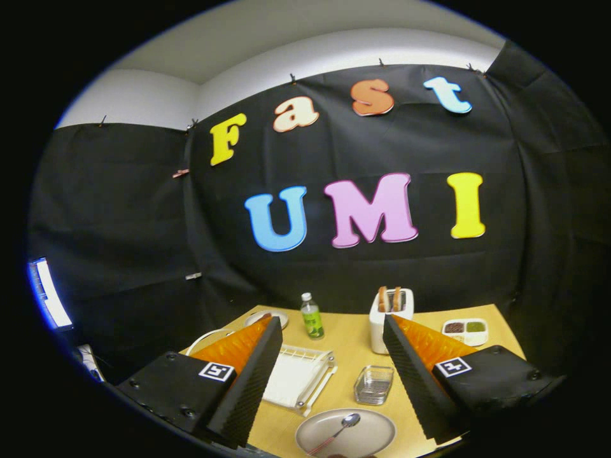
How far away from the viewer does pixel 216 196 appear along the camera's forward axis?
1062 mm

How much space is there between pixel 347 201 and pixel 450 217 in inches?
16.57

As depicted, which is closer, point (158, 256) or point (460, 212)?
point (460, 212)

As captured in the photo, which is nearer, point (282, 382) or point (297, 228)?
point (282, 382)

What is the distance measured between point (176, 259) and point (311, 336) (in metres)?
0.837

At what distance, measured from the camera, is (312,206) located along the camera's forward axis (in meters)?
0.859

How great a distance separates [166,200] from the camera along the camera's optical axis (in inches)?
39.29

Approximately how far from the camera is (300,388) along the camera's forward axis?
38.1 cm

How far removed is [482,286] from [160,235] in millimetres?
1582

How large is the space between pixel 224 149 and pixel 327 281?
0.975 m

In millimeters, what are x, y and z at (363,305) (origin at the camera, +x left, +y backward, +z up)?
(-243, -826, -380)

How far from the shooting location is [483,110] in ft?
1.714

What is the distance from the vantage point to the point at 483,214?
612 millimetres

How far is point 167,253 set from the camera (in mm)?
931

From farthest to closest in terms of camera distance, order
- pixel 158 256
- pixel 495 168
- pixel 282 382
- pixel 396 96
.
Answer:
pixel 158 256
pixel 396 96
pixel 495 168
pixel 282 382

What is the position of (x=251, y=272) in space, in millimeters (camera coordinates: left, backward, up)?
(276, -1010, -248)

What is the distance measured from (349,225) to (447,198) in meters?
0.417

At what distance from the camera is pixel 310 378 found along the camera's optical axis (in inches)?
15.05

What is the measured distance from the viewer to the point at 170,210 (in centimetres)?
101.0

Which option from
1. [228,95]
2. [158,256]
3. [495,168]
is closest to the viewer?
[495,168]

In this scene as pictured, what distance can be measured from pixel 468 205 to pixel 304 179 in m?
0.694

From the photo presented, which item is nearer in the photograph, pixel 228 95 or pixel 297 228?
pixel 297 228

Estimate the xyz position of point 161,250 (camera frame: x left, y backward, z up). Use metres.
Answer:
(0.763, -0.900, -0.118)
